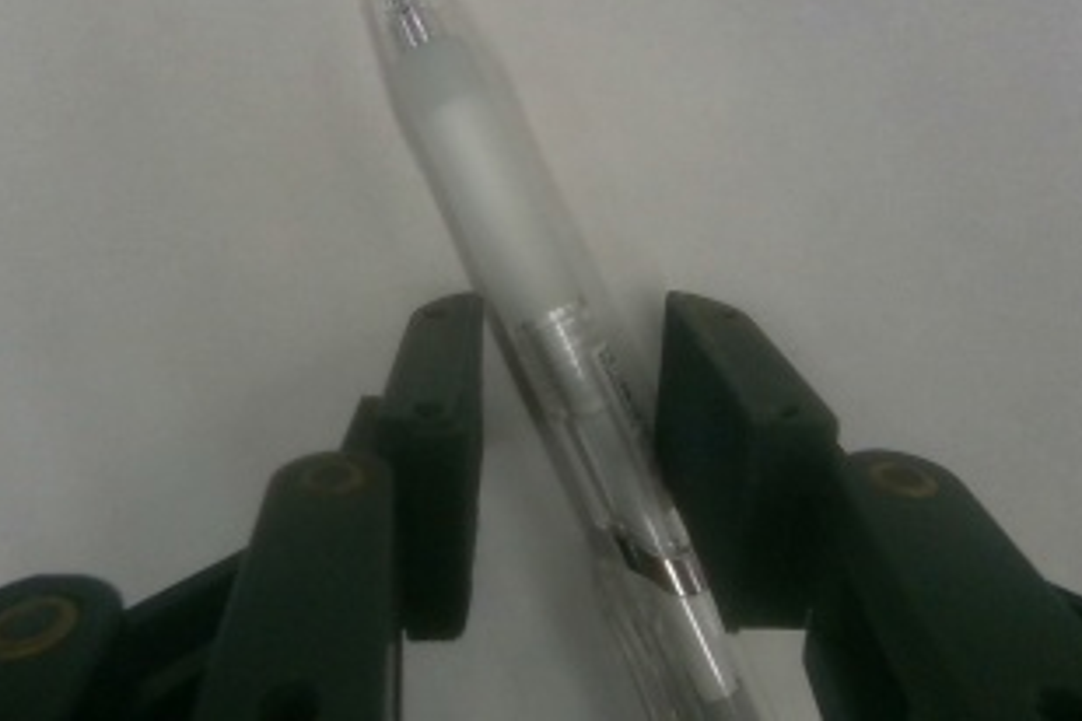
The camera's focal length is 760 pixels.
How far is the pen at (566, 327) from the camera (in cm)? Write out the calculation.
True size ≈ 1.5 cm
Edges: (508, 352), (601, 313)
Apparent size = √((601 − 508)² + (352 − 313)²) = 101 px
Depth = focal length × true size ÷ apparent size = 760 × 1.5 ÷ 101 = 11.3 cm
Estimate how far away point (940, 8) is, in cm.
11.3
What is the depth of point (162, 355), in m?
0.112
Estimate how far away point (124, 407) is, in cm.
11.3
